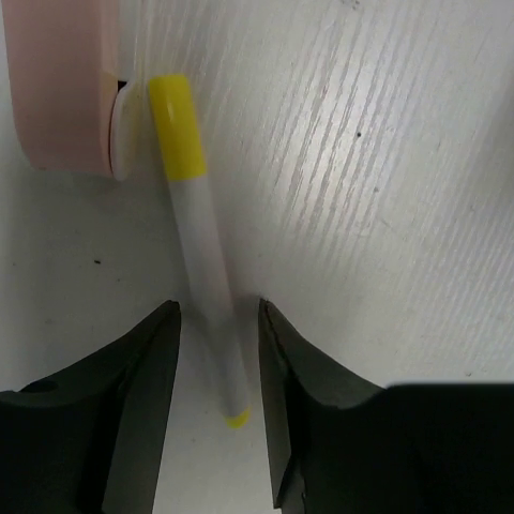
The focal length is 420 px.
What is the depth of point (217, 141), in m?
0.134
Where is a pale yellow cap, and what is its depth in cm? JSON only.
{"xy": [169, 90], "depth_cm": 12.5}
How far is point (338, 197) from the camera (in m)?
0.140
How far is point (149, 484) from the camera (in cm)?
9.8
